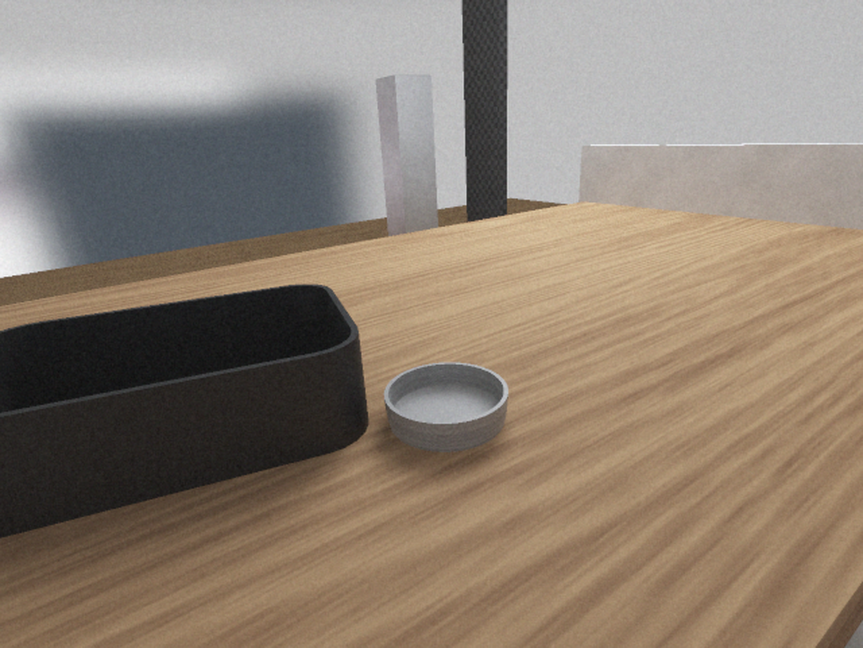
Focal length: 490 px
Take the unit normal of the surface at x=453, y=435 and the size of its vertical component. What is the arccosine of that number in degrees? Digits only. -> 85
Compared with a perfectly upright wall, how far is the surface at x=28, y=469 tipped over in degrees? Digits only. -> 0
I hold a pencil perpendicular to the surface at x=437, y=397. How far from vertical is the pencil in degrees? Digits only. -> 0
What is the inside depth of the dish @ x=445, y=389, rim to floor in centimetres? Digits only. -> 1.4
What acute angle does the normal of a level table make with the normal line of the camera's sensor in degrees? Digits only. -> 69
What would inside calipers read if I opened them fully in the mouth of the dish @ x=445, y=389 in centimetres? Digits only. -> 6.5
